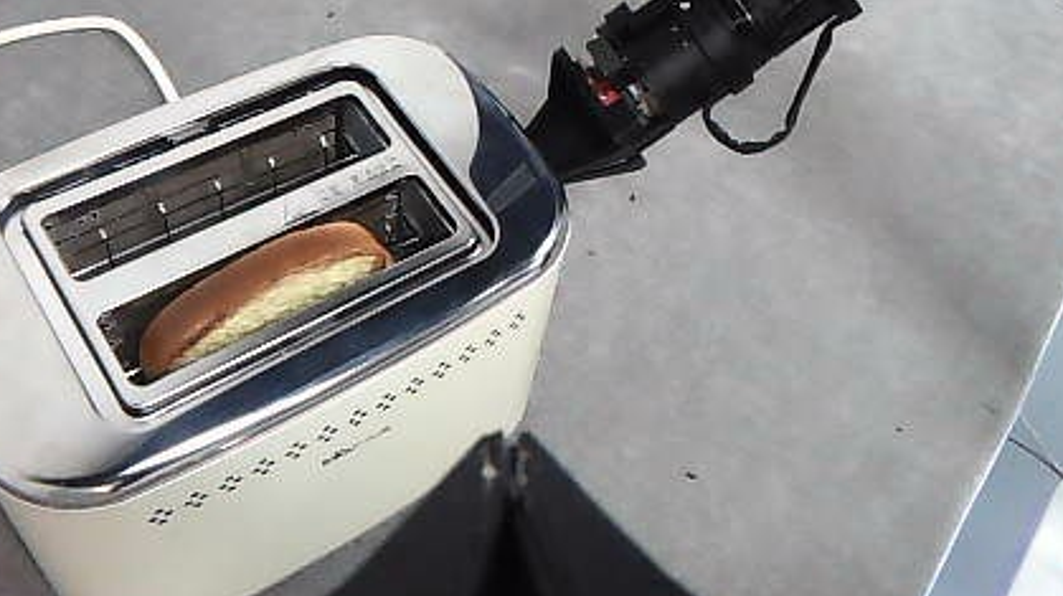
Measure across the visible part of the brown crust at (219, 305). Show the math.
Real size ≈ 9.6 cm
Endpoints: (139, 344), (368, 234)
Size in pixels = √((368 - 139)² + (344 - 234)²) = 254 px
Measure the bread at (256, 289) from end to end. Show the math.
Real size ≈ 9.7 cm
Endpoints: (140, 348), (369, 233)
Size in pixels = √((369 - 140)² + (348 - 233)²) = 256 px
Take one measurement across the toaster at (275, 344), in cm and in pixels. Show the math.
Real size ≈ 21.5 cm
Endpoints: (151, 109), (371, 527)
Size in pixels = √((371 - 151)² + (527 - 109)²) = 472 px
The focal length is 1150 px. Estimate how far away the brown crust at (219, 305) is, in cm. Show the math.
Depth = focal length × real size / size in pixels = 1150 × 9.6 / 254 = 43.5 cm
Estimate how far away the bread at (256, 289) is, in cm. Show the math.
Depth = focal length × real size / size in pixels = 1150 × 9.7 / 256 = 43.6 cm
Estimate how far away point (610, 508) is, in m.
0.594
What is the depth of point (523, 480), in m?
0.115
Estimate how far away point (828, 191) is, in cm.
73.4
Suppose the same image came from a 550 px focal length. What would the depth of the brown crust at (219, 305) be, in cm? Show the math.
Depth = focal length × real size / size in pixels = 550 × 9.6 / 254 = 20.8 cm
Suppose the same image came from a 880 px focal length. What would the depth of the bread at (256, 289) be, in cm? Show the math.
Depth = focal length × real size / size in pixels = 880 × 9.7 / 256 = 33.3 cm
